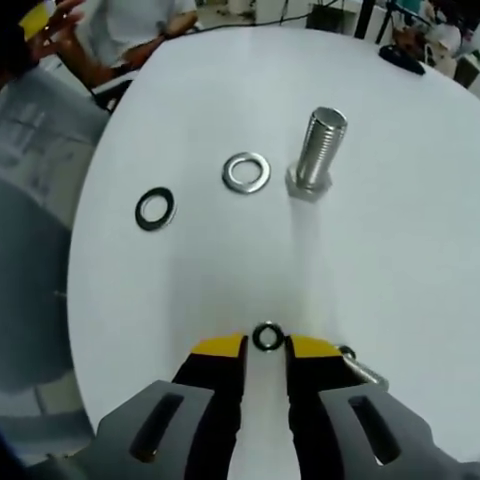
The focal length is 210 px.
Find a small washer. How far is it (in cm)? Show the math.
Position in the image: (242, 187)
Edge pixels: (222, 173), (270, 173)
Span in pixels = 270 − 222 = 48 px
True span ≈ 3.5 cm
Distance from the camera = focal length × true span / span in pixels = 210 × 3.5 / 48 = 15.3 cm
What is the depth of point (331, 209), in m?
0.138
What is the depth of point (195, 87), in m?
0.179
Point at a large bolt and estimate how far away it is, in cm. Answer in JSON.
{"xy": [309, 180], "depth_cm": 12.4}
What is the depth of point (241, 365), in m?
0.078
